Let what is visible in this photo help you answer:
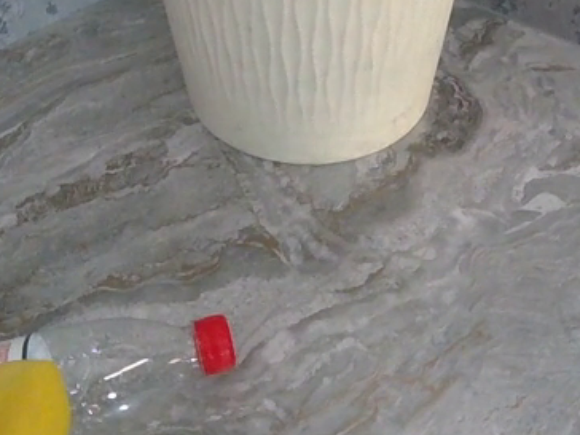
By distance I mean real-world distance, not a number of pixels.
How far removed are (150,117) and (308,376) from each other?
0.901 feet

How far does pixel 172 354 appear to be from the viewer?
405mm

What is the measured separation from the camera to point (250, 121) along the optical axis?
0.482 metres

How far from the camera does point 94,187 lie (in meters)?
0.498

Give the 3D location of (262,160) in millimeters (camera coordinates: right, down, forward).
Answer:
(-22, -47, 512)

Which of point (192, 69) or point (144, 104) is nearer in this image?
point (192, 69)

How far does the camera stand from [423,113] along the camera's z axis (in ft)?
1.758

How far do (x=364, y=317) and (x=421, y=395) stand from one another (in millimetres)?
63

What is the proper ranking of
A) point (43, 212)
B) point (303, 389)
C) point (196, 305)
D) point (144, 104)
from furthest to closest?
point (144, 104) > point (43, 212) > point (196, 305) > point (303, 389)

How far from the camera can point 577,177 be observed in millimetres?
488

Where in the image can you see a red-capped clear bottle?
(121, 360)

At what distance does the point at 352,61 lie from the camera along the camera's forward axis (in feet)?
1.380

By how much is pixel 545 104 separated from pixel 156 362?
39.7cm

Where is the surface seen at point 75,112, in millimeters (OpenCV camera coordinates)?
(-183, -91, 556)

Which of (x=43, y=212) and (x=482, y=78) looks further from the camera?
(x=482, y=78)

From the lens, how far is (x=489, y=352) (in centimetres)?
39.4

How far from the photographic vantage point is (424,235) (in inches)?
17.96

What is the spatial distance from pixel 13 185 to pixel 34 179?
15 millimetres
